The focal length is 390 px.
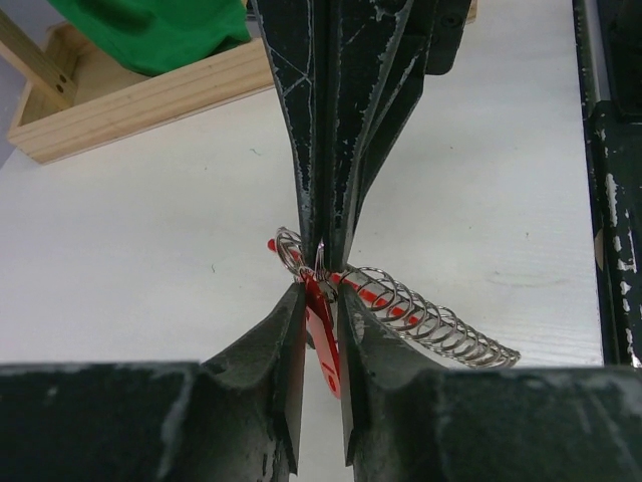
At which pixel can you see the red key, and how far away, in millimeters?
(324, 339), 148 millimeters

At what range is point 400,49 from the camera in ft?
0.396

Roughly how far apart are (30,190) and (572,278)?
23.48 inches

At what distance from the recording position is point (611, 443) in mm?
30

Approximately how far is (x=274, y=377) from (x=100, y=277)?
38.9 centimetres

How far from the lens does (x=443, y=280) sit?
297 millimetres

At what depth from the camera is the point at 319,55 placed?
9.3 cm

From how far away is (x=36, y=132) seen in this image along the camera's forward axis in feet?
1.523

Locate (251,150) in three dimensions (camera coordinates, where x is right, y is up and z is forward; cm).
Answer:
(-8.1, 9.7, 42.0)

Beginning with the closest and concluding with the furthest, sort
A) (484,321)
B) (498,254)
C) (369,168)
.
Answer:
(369,168)
(484,321)
(498,254)

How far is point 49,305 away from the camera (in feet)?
1.277

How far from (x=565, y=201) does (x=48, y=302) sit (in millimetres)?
485

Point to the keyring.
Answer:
(431,319)

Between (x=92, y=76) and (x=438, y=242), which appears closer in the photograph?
(x=438, y=242)

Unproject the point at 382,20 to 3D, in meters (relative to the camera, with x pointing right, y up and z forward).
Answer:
(0.012, 0.049, 0.087)

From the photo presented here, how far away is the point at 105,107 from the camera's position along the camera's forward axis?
0.449 metres

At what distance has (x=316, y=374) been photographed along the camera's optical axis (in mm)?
287

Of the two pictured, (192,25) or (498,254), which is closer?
(498,254)

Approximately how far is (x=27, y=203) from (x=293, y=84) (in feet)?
1.724
